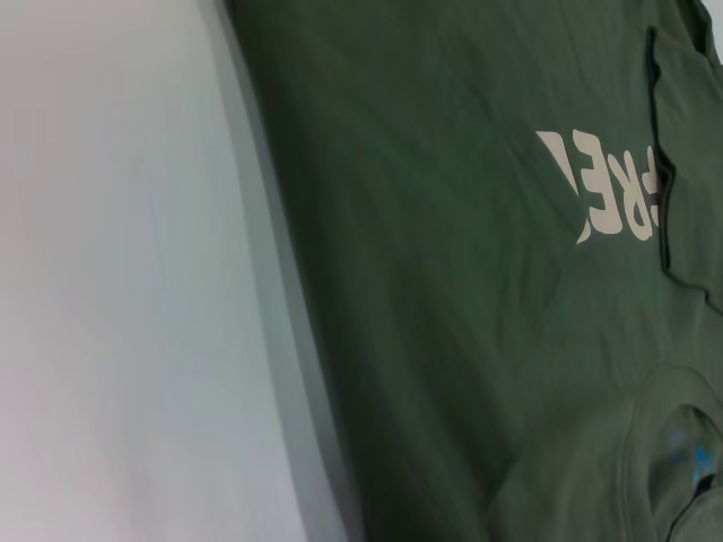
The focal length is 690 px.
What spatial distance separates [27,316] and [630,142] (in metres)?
0.35

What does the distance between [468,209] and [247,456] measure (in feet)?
0.43

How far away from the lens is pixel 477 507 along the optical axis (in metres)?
0.21

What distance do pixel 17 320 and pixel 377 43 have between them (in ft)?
0.51

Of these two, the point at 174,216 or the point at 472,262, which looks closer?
the point at 174,216

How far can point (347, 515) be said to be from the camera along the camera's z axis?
190 millimetres

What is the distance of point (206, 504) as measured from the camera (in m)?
0.16

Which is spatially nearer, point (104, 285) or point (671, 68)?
point (104, 285)

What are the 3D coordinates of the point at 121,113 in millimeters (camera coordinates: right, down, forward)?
(-57, -40, 169)

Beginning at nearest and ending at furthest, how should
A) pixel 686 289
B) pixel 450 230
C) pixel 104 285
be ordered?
pixel 104 285, pixel 450 230, pixel 686 289

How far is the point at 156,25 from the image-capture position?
0.598 feet

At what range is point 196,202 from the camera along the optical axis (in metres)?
0.18

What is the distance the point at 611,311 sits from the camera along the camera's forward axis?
0.33 metres

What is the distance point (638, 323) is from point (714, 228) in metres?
0.14

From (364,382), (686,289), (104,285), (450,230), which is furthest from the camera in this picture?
(686,289)

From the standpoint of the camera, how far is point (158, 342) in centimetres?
16.2

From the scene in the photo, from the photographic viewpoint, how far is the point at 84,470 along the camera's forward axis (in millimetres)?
143

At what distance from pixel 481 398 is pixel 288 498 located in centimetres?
7.8

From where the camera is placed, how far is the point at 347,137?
21.4cm

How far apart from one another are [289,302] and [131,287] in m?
0.05

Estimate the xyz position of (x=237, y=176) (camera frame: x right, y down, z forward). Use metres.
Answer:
(-0.032, -0.028, 0.190)

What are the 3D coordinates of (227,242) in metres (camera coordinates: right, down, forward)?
(-0.033, -0.009, 0.182)
